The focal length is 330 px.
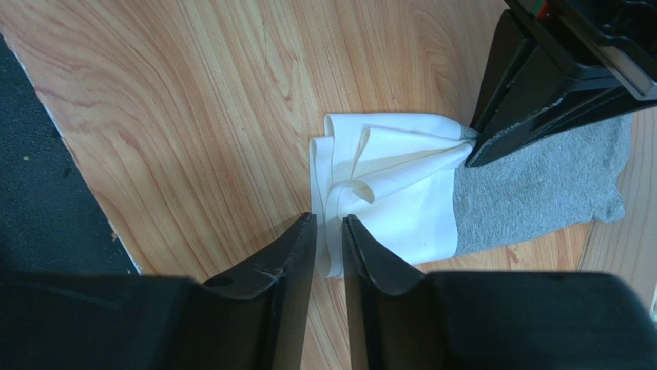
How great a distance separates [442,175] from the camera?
0.19 m

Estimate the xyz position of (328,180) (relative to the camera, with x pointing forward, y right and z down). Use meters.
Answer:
(0.156, 0.002, -0.002)

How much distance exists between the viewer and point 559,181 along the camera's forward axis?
0.749ft

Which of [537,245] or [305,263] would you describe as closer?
[305,263]

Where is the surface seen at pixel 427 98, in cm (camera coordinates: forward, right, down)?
(18.4, 5.8, -4.7)

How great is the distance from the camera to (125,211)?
0.383ft

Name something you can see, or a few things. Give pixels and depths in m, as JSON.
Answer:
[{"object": "crumpled waistband", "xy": [401, 192], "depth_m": 0.175}]

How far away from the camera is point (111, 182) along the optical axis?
0.374ft

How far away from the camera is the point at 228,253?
0.14 m

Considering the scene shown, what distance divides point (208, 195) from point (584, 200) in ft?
0.86

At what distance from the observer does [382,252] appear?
9.7cm

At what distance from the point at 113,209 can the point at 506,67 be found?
170mm

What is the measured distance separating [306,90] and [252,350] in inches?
4.39

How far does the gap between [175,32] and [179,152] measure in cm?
4.4

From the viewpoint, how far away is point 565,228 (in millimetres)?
270

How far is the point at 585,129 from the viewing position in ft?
0.79

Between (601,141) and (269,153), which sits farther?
(601,141)

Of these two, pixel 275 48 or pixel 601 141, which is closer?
pixel 275 48
